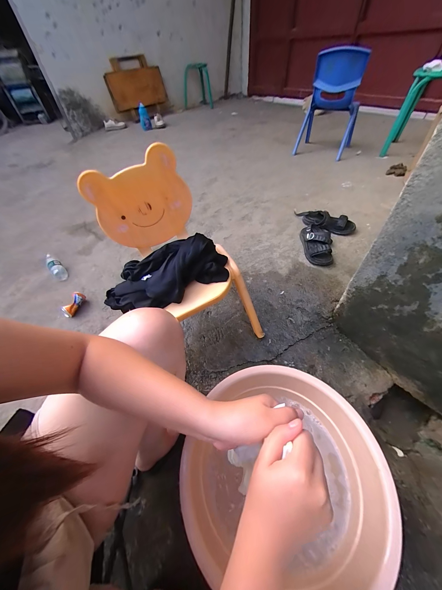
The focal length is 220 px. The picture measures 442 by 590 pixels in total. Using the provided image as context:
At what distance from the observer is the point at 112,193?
54.7cm

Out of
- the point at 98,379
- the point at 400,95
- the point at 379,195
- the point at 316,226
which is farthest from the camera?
the point at 400,95

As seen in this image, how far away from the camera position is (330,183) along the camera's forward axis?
3.806ft

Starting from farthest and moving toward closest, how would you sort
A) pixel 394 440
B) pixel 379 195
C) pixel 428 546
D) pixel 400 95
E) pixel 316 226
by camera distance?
pixel 400 95 → pixel 379 195 → pixel 316 226 → pixel 394 440 → pixel 428 546

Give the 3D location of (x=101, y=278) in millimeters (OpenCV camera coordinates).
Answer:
(-603, -86, 1087)

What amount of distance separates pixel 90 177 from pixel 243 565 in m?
0.690

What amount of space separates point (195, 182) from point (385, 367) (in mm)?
1283

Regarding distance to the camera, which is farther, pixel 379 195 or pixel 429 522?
pixel 379 195

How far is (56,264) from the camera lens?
1.027 m

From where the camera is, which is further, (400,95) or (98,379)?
(400,95)

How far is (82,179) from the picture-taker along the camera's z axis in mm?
502

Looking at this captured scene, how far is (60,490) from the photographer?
20.3 cm

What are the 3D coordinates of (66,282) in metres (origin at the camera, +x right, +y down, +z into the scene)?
(-0.740, -0.058, 1.031)

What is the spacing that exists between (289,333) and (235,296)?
10.24 inches

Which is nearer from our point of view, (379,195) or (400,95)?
(379,195)

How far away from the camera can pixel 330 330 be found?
2.561 ft

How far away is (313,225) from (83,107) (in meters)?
2.108

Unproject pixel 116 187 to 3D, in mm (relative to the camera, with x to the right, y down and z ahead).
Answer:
(-265, -273, 545)

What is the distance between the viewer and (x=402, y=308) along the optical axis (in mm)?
561

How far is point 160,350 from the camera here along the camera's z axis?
1.228 feet

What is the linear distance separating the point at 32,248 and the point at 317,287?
146.7cm

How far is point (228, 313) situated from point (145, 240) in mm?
421

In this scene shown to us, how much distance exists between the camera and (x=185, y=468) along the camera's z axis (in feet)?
1.585
